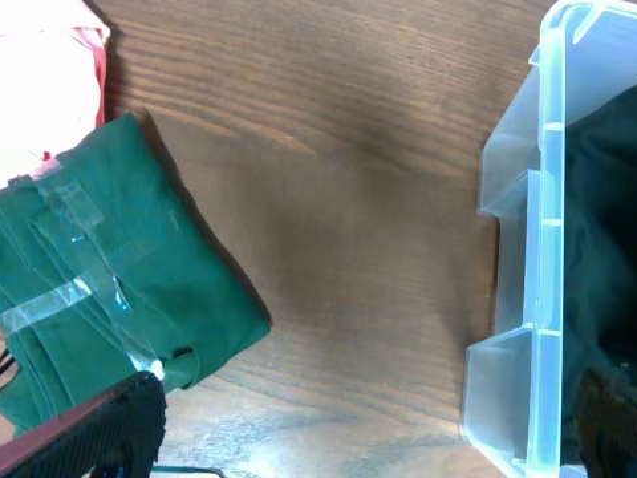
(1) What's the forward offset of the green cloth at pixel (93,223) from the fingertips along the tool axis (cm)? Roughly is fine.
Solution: 16
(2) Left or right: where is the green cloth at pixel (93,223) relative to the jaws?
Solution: left
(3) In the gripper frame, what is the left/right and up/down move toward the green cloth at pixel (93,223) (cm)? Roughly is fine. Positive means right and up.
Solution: [-16, -3]
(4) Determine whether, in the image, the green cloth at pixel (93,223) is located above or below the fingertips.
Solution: above
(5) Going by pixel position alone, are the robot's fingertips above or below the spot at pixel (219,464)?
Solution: above
